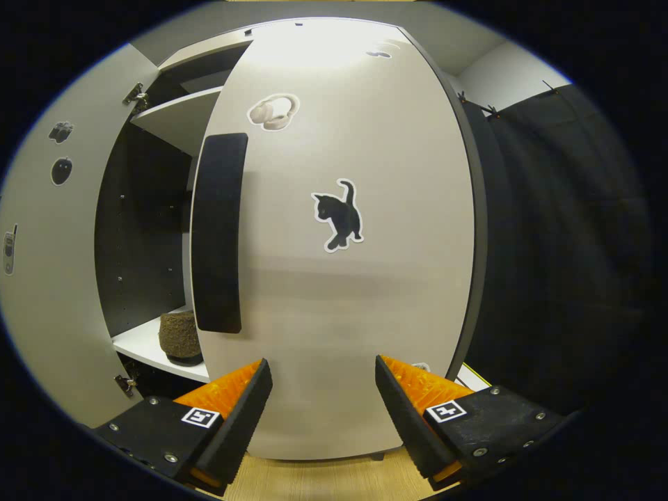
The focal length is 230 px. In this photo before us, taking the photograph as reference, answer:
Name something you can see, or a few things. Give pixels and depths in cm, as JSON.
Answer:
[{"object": "cabinet", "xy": [177, 118], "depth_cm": 27.8}]

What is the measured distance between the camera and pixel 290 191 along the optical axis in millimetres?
157

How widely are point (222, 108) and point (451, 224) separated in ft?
0.794

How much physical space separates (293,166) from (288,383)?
8.24 inches

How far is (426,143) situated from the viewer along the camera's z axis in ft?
0.565

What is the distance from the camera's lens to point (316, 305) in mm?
164

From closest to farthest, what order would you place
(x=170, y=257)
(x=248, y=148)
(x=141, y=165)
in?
(x=248, y=148) → (x=141, y=165) → (x=170, y=257)

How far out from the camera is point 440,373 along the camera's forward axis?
0.187m

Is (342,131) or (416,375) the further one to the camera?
(342,131)

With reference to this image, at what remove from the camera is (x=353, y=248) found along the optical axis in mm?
166

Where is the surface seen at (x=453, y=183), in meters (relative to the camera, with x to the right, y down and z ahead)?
(0.112, -0.071, 0.177)

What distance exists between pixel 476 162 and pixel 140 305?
0.678m

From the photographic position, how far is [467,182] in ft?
0.590

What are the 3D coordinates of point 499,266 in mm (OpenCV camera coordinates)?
(587, 60, 624)

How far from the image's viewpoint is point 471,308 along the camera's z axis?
0.185 meters

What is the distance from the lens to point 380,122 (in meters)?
0.166

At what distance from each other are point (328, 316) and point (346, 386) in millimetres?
88

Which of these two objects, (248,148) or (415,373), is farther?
(248,148)
